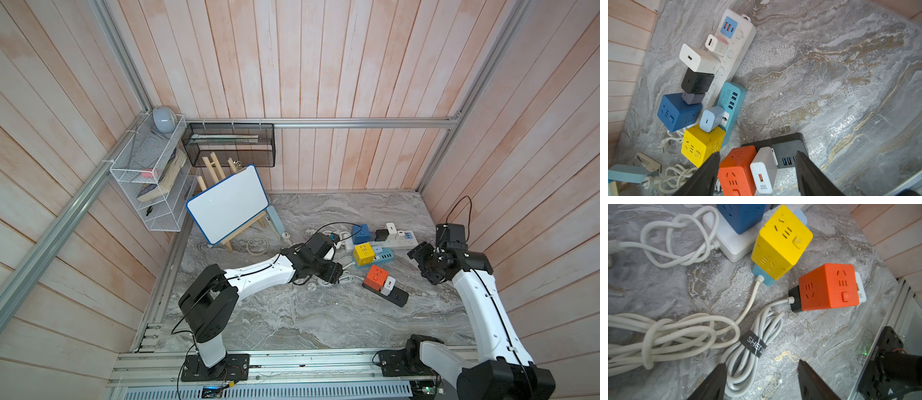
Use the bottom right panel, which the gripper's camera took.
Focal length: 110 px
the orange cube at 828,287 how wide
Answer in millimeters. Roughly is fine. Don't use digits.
Fifty-seven millimetres

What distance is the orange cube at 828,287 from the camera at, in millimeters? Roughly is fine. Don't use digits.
One hundred forty-seven millimetres

